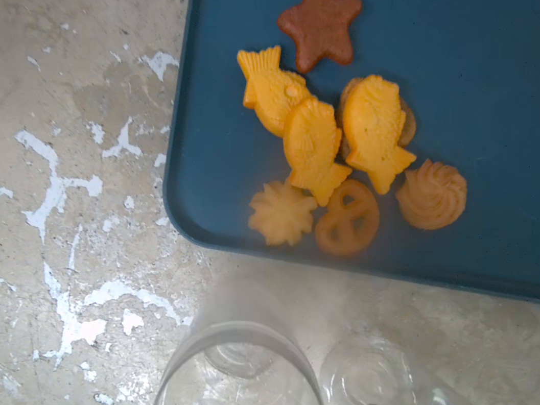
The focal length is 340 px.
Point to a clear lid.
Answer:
[367,378]

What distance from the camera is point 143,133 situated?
232 millimetres

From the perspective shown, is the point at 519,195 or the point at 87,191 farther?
the point at 519,195

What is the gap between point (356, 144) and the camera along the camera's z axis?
0.214 metres

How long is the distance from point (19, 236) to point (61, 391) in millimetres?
107

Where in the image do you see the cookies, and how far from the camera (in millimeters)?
(314, 141), 210 millimeters

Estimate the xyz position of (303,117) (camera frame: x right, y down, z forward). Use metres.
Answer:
(0.017, -0.044, 0.205)

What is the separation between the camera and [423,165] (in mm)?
237

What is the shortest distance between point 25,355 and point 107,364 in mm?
60

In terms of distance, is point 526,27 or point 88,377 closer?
point 88,377

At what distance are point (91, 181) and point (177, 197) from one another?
0.207 ft

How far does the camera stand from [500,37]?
10.07 inches

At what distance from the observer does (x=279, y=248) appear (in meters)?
0.232

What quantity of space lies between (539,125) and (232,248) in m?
0.210

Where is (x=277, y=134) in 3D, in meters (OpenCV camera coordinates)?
(0.003, -0.040, 0.226)

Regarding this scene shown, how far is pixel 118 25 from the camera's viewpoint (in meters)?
0.236

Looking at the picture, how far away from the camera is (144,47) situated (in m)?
0.236

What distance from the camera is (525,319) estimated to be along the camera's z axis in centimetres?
24.9
